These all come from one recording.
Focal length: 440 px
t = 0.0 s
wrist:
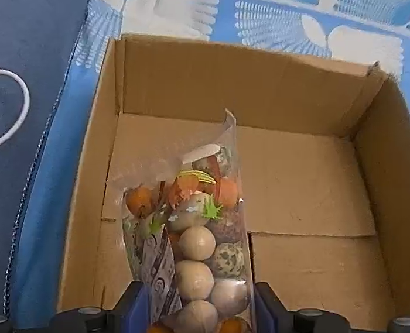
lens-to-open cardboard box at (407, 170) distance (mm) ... 376
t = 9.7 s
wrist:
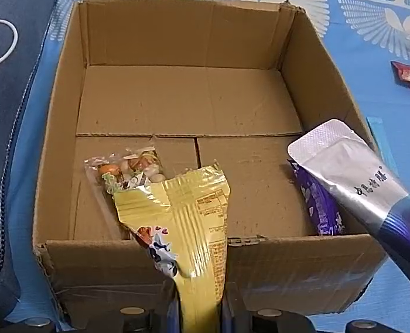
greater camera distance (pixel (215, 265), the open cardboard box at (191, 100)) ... open cardboard box at (191, 100)
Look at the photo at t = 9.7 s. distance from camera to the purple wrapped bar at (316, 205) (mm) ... 419
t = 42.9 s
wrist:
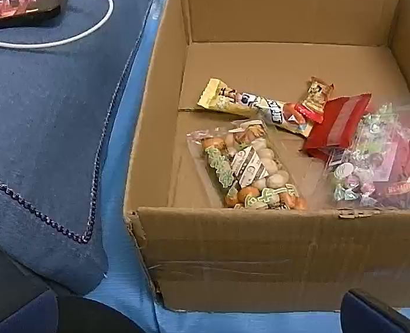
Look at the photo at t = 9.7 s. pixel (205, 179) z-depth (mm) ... 149
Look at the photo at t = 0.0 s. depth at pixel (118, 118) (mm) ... 454
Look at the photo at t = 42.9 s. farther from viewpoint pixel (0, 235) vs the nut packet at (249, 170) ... nut packet at (249, 170)
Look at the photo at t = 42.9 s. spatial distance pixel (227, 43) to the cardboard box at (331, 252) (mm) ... 348
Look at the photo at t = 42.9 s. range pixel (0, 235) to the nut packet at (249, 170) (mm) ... 210
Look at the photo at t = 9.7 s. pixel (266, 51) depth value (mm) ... 575
